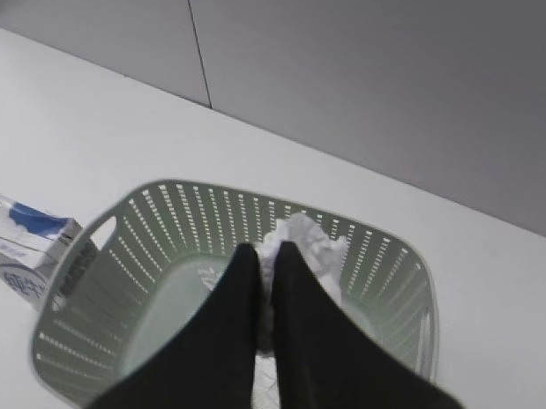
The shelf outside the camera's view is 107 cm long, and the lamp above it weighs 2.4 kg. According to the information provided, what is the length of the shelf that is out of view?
The shelf is 107 cm long.

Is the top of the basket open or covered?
The top of the basket is open.

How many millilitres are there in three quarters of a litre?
750 millilitres

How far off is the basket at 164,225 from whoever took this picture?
33.6 centimetres.

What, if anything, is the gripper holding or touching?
The gripper appears to be holding or touching a crumpled white item that resembles paper or tissue.

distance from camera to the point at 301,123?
46.0 centimetres.

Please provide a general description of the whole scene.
A grey-green plastic basket with slotted sides stands on a white surface, with a dark gripper reaching over it towards a crumpled white item. A white and blue item is partly visible at the left, beside the basket. A plain grey surface fills the background.

